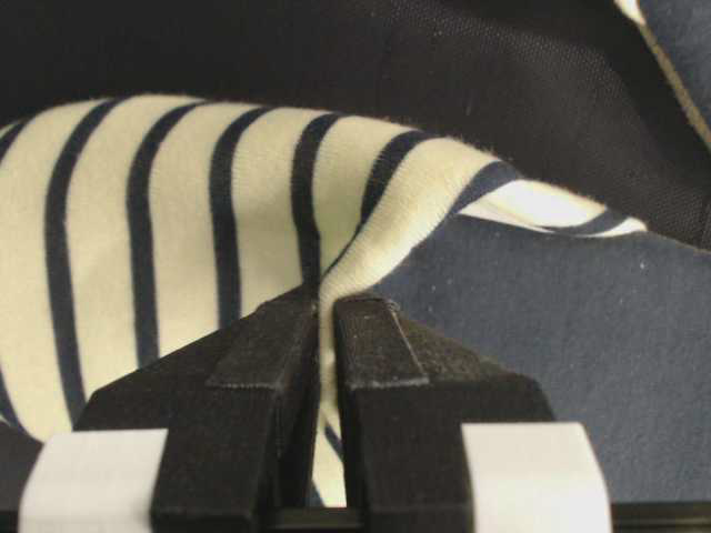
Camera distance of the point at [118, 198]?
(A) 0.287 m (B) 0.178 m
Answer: (B) 0.178 m
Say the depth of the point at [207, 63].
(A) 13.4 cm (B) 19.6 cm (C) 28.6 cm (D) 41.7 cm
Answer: (B) 19.6 cm
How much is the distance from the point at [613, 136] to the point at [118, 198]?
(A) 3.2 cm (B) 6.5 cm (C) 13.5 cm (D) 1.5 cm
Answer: (C) 13.5 cm
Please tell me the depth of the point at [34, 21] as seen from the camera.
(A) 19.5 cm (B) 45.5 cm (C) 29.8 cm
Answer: (A) 19.5 cm
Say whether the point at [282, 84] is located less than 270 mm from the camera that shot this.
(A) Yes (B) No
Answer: (A) Yes
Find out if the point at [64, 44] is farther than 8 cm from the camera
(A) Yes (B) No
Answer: (A) Yes
